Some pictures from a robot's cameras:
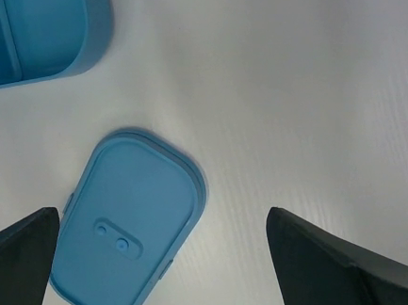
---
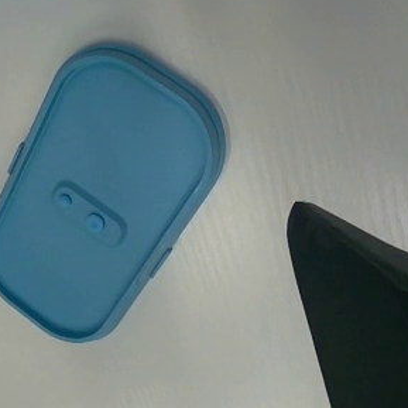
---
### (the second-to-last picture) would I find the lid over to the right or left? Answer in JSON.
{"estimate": "left"}

